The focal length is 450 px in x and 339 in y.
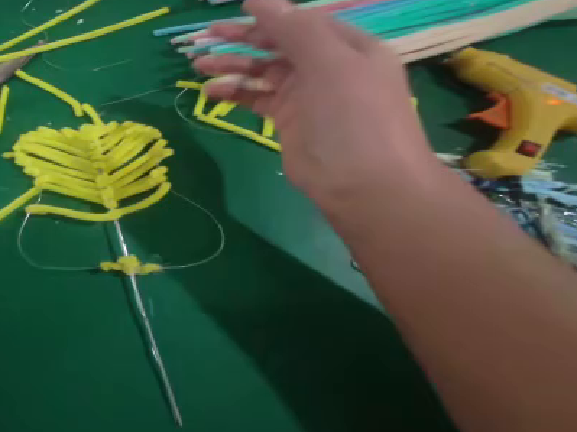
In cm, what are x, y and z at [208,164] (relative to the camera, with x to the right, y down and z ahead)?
(-4.8, -4.7, 34.7)

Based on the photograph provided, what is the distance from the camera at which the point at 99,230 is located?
0.988 feet

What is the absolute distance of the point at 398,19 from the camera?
40.6cm

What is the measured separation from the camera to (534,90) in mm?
428

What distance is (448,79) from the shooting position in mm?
447

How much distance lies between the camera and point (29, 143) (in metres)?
0.296

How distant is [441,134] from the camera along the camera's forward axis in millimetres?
427

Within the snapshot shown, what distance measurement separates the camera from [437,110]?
431 millimetres

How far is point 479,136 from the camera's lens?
428 millimetres

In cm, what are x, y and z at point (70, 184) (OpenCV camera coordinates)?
(-13.3, -2.4, 29.4)

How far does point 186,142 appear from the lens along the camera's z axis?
35.0cm
